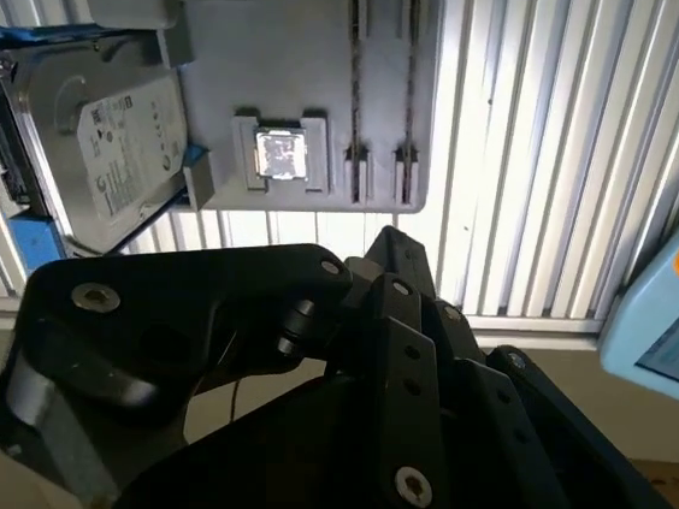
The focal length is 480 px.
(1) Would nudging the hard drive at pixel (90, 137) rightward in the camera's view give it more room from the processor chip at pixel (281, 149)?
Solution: no
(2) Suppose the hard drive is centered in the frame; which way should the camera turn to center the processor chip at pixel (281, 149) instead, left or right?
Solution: right
